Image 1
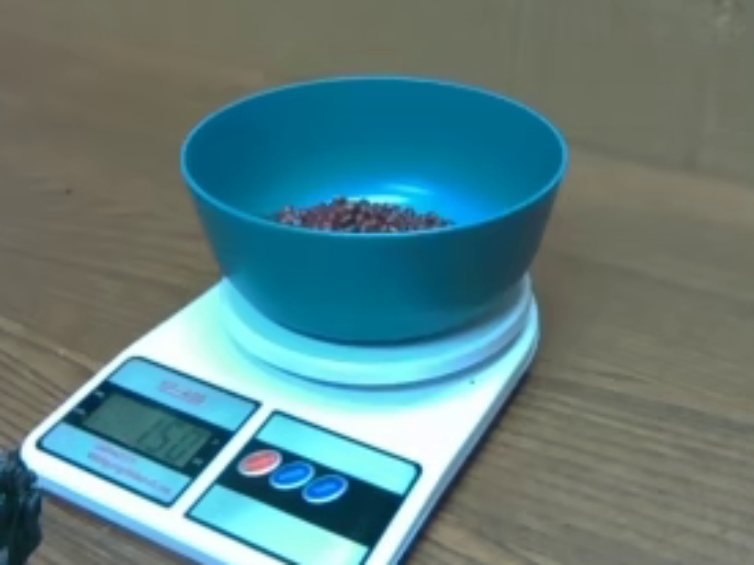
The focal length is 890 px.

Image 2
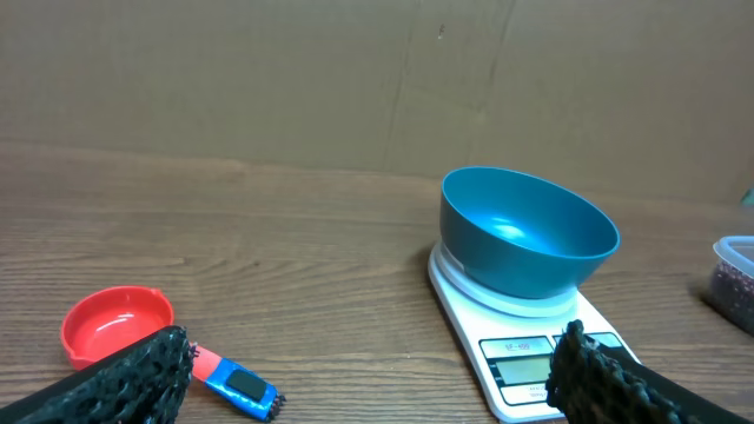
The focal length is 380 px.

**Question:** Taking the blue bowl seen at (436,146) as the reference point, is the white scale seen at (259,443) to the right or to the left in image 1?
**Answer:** Left

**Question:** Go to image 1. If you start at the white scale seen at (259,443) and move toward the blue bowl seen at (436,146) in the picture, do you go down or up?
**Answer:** Up

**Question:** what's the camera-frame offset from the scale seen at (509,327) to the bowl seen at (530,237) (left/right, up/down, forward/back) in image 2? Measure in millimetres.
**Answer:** 59 millimetres right, 72 millimetres up and 104 millimetres forward

